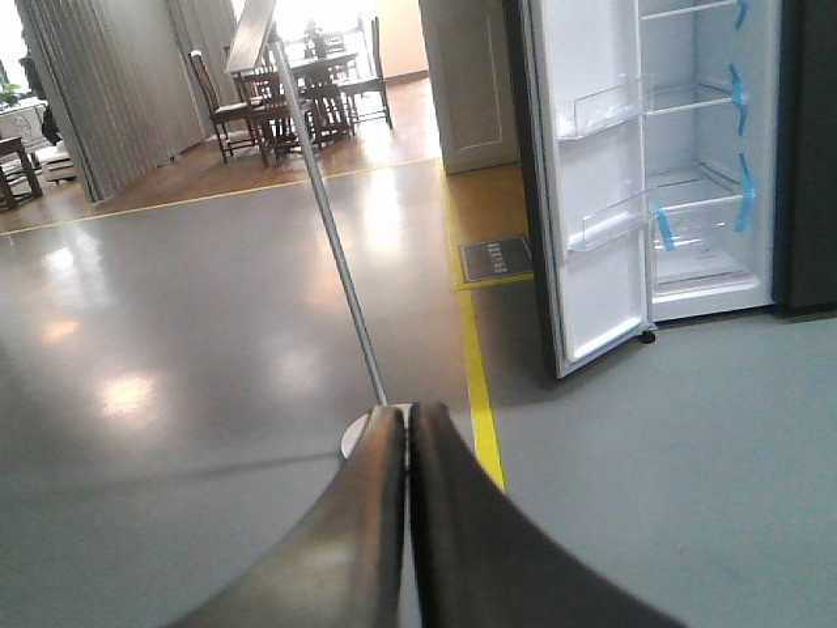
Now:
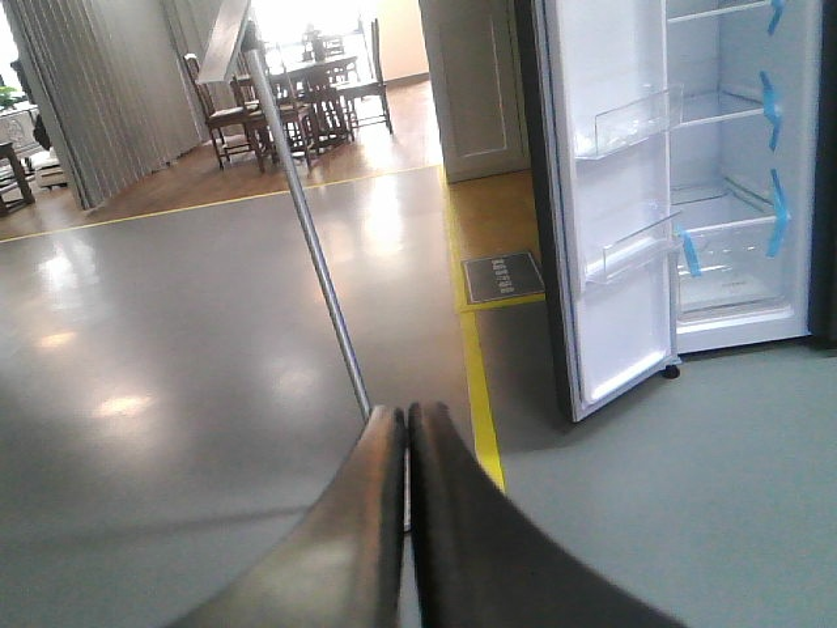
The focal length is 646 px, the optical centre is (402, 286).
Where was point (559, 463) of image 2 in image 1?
[544, 415]
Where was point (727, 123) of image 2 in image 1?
[700, 111]
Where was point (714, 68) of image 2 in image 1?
[690, 62]
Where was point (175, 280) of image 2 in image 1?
[186, 266]
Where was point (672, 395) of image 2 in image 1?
[649, 358]
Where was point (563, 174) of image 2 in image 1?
[547, 153]
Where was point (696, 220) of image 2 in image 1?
[671, 199]
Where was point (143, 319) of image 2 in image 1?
[156, 301]
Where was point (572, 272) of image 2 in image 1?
[555, 242]
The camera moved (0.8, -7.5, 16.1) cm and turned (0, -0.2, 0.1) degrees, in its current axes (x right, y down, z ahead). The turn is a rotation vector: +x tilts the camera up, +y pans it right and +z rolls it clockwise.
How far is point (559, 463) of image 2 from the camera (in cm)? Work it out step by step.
In image 1: (544, 415)
Lens distortion: small
With the camera's turn undone = (544, 415) rotated by (0, 0.2, -0.1) degrees = (547, 415)
Disparity in y = 415 - 463 = -48 px
Pixels from centre = 415 - 286 = 129 px
Depth = (focal length * move down - pixels from centre * move ahead) / disparity = (646 * (-7.5) - 129 * 16.1) / (-48) = (-4845 - 2076.9) / (-48) = -6921.9 / (-48) = 144.2 cm
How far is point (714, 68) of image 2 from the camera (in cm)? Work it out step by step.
In image 1: (690, 62)
Lens distortion: small
With the camera's turn undone = (690, 62) rotated by (0, 0.2, -0.1) degrees = (692, 61)
Disparity in x = 692 - 714 = -22 px
Pixels from centre = 692 - 402 = 290 px
Depth = (focal length * move right - pixels from centre * move ahead) / disparity = (646 * 0.8 - 290 * 16.1) / (-22) = (516.8 - 4669) / (-22) = -4152.2 / (-22) = 188.7 cm
